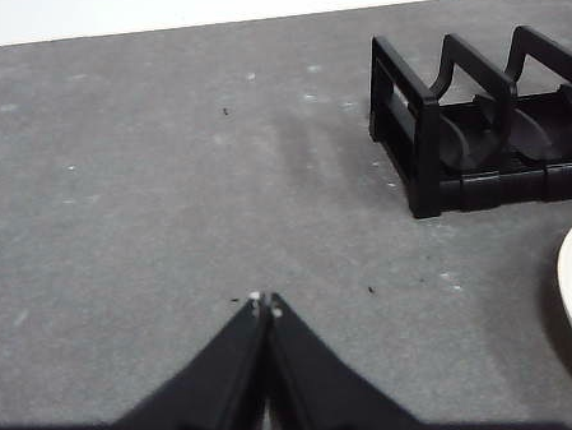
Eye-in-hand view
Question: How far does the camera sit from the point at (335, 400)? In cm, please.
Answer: That's 8.5 cm.

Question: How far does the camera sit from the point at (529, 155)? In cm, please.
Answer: That's 37.6 cm.

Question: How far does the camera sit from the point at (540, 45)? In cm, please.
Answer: That's 39.3 cm.

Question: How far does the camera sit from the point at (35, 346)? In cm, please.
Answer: That's 29.0 cm.

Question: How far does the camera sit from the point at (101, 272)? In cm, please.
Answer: That's 33.4 cm.

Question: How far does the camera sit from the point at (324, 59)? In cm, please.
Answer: That's 60.7 cm.

